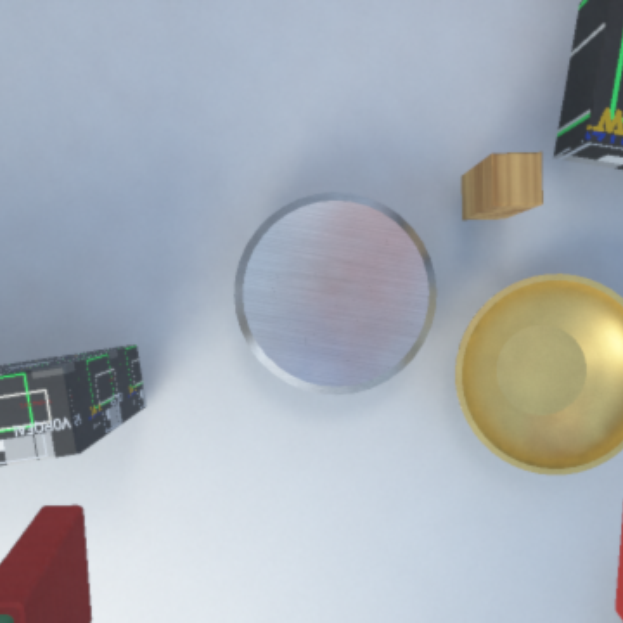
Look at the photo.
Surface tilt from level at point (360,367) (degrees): 0
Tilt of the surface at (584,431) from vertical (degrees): 54
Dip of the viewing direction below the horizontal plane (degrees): 89
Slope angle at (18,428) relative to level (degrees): 0
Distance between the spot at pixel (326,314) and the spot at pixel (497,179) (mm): 86
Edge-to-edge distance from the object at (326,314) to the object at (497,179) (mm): 26
